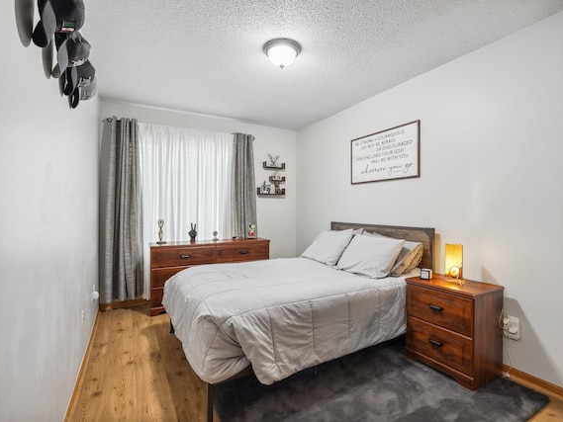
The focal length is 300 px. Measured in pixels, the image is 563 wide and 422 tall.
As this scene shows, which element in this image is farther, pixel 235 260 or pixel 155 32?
pixel 235 260

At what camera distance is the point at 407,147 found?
10.1 ft

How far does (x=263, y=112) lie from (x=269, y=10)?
2.10 meters

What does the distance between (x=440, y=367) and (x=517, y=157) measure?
166 cm

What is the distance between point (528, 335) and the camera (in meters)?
2.13

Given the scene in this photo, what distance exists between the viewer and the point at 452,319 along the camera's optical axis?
213 centimetres

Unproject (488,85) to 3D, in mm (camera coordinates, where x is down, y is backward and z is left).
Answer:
(-1016, -2398, -1673)

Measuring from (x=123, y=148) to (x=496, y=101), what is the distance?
3.87 metres

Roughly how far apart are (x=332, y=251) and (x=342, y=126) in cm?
177

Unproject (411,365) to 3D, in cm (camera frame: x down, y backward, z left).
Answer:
(121, -234, -102)

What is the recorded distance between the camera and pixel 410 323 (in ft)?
8.08

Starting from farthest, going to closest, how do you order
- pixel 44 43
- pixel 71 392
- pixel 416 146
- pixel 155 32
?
pixel 416 146
pixel 155 32
pixel 71 392
pixel 44 43

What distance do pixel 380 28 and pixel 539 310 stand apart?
2319mm

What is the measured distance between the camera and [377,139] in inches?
135

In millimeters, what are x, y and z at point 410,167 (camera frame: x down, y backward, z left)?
(-446, -3056, -1319)

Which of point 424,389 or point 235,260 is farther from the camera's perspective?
point 235,260

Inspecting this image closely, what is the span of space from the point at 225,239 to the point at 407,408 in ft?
9.84

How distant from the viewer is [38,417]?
1.20 meters

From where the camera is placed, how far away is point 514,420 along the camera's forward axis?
1.74 metres

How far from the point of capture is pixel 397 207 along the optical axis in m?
3.20

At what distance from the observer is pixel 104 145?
3.76 meters

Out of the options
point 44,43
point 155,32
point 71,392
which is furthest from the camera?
point 155,32
